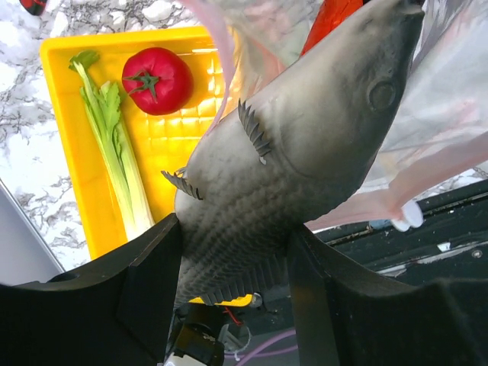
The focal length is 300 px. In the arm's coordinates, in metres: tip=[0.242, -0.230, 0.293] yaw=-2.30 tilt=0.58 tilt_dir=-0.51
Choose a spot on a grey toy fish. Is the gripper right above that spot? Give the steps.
Grey toy fish: pixel (288, 155)
Spot straight below the gripper: (233, 224)
Gap right in the picture ≈ 0.026 m
Gap up in the picture ≈ 0.042 m
Picture right, in the arm's axes = (cos(yaw), sin(yaw)) = (cos(-2.30), sin(-2.30)) = (-0.666, -0.746)
Picture up, in the arm's axes = (-sin(yaw), cos(yaw)) = (0.746, -0.666)
Move = gap right * picture right + gap up * picture up = 0.026 * (-0.666, -0.746) + 0.042 * (0.746, -0.666) = (0.014, -0.047) m
New position = tip + move = (0.242, -0.230) + (0.014, -0.047) = (0.256, -0.277) m
Length of the move = sqrt(0.014^2 + (-0.047)^2) = 0.049 m
Lined up (within 0.02 m)? 0.049 >= 0.02, so no
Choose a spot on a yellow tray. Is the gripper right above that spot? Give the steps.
Yellow tray: pixel (165, 141)
Spot straight below the gripper: (233, 224)
Gap right in the picture ≈ -0.153 m
Gap up in the picture ≈ -0.007 m, after correcting for the viewing angle (in raw pixels, the point is above the landing spot)
Picture right, in the arm's axes = (cos(yaw), sin(yaw)) = (cos(-2.30), sin(-2.30)) = (-0.666, -0.746)
Picture up, in the arm's axes = (-sin(yaw), cos(yaw)) = (0.746, -0.666)
Move = gap right * picture right + gap up * picture up = -0.153 * (-0.666, -0.746) + (-0.007) * (0.746, -0.666) = (0.097, 0.119) m
New position = tip + move = (0.242, -0.230) + (0.097, 0.119) = (0.339, -0.111) m
Length of the move = sqrt(0.097^2 + 0.119^2) = 0.154 m
Lined up (within 0.02 m)? 0.154 >= 0.02, so no
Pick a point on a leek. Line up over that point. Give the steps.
Leek: pixel (102, 103)
Spot straight below the gripper: (233, 224)
Gap right in the picture ≈ -0.227 m
Gap up in the picture ≈ 0.049 m
Picture right, in the arm's axes = (cos(yaw), sin(yaw)) = (cos(-2.30), sin(-2.30)) = (-0.666, -0.746)
Picture up, in the arm's axes = (-sin(yaw), cos(yaw)) = (0.746, -0.666)
Move = gap right * picture right + gap up * picture up = -0.227 * (-0.666, -0.746) + 0.049 * (0.746, -0.666) = (0.188, 0.137) m
New position = tip + move = (0.242, -0.230) + (0.188, 0.137) = (0.430, -0.093) m
Length of the move = sqrt(0.188^2 + 0.137^2) = 0.233 m
Lined up before moving (within 0.02 m)? 0.233 >= 0.02, so no
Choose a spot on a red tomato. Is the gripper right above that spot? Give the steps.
Red tomato: pixel (156, 76)
Spot straight below the gripper: (233, 224)
Gap right in the picture ≈ -0.126 m
Gap up in the picture ≈ 0.079 m
Picture right, in the arm's axes = (cos(yaw), sin(yaw)) = (cos(-2.30), sin(-2.30)) = (-0.666, -0.746)
Picture up, in the arm's axes = (-sin(yaw), cos(yaw)) = (0.746, -0.666)
Move = gap right * picture right + gap up * picture up = -0.126 * (-0.666, -0.746) + 0.079 * (0.746, -0.666) = (0.143, 0.041) m
New position = tip + move = (0.242, -0.230) + (0.143, 0.041) = (0.385, -0.189) m
Length of the move = sqrt(0.143^2 + 0.041^2) = 0.149 m
Lined up (within 0.02 m)? 0.149 >= 0.02, so no
